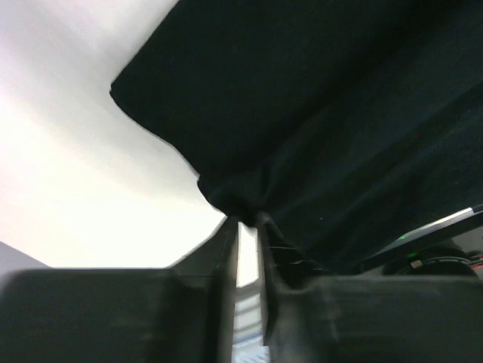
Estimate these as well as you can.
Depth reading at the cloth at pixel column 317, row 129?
168 millimetres.
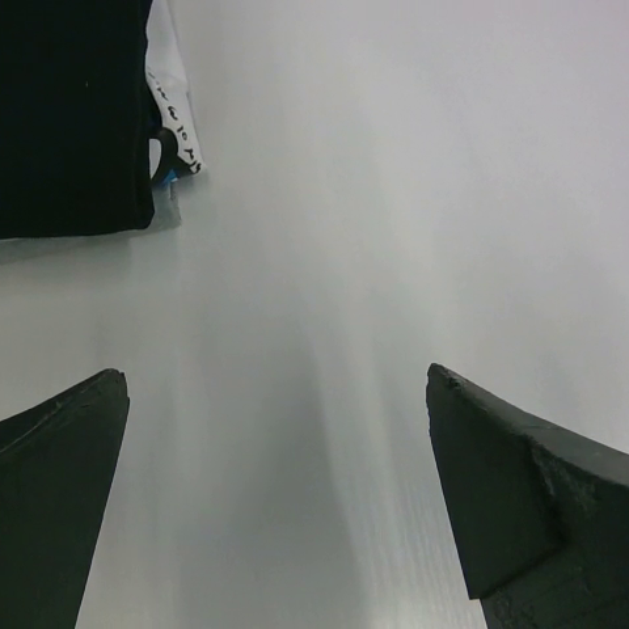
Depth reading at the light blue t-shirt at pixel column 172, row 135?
225 millimetres.
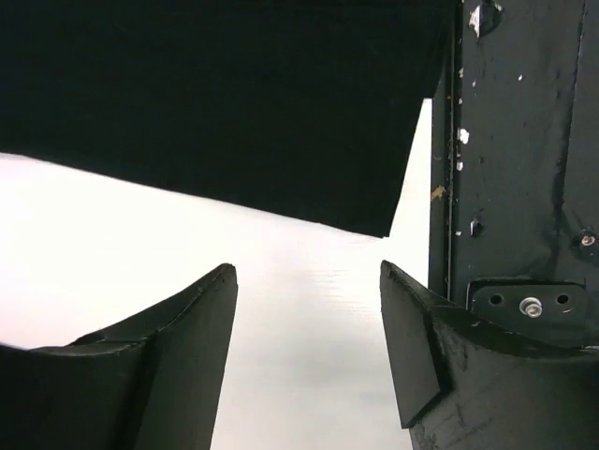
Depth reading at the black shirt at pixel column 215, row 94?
239 millimetres.
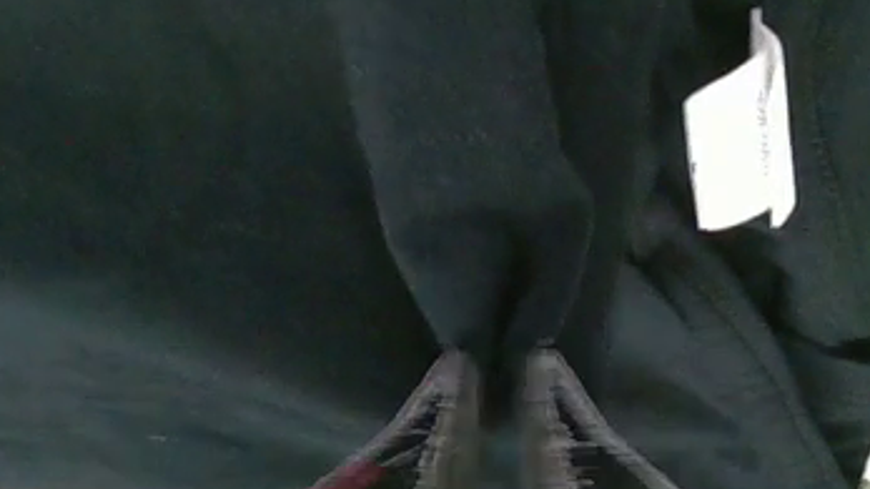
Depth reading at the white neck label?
171 millimetres.
